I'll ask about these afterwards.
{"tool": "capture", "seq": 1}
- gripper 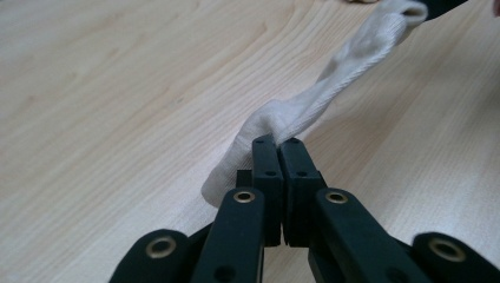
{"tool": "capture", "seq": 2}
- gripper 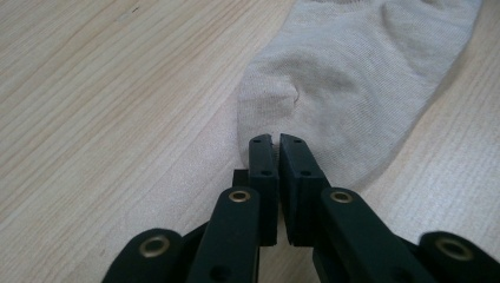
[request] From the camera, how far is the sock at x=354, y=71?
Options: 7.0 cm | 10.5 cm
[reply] 10.5 cm
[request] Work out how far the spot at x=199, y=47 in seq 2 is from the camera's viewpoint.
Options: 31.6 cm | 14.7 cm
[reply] 14.7 cm
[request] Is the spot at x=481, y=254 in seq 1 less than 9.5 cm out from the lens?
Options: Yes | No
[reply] No
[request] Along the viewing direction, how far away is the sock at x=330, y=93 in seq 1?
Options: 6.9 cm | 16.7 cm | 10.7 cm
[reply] 10.7 cm
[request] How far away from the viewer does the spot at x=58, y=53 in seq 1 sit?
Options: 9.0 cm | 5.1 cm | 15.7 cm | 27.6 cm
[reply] 27.6 cm
